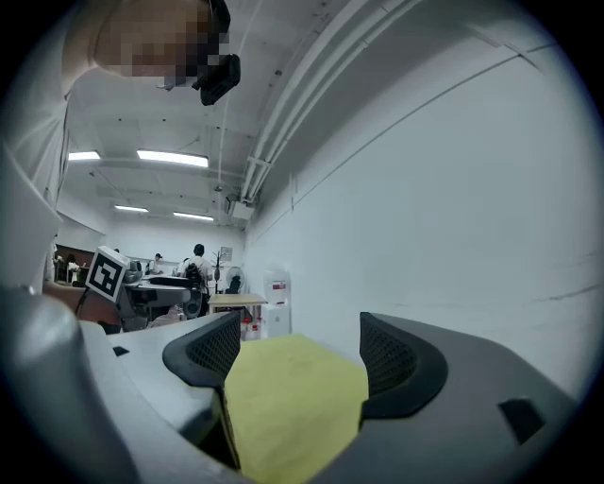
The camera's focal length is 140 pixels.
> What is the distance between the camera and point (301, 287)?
approximately 1.47 meters
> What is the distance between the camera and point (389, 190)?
approximately 0.75 meters
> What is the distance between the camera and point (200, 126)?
approximately 1.78 meters
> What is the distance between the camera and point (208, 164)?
approximately 1.79 meters
